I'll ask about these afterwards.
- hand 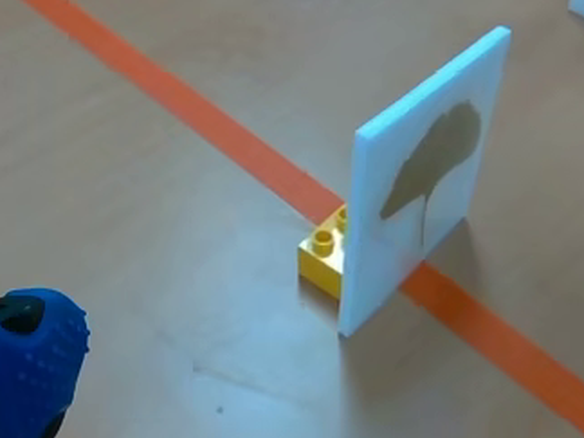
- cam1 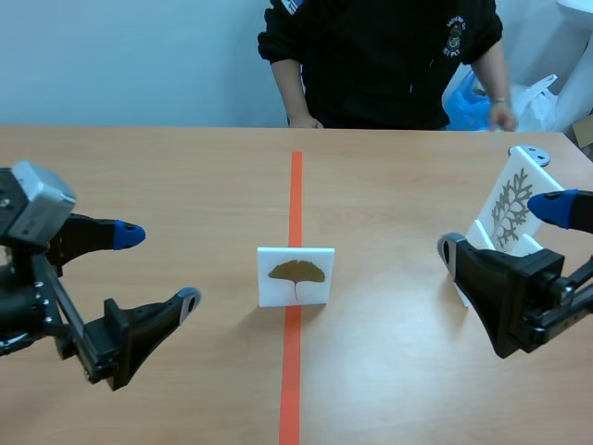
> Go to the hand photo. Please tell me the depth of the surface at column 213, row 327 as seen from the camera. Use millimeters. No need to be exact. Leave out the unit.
291
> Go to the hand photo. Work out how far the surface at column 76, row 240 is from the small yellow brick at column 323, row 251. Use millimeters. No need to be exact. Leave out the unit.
113
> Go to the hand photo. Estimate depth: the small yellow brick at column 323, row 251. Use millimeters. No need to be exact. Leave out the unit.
294
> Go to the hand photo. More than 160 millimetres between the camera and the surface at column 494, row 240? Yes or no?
Yes.
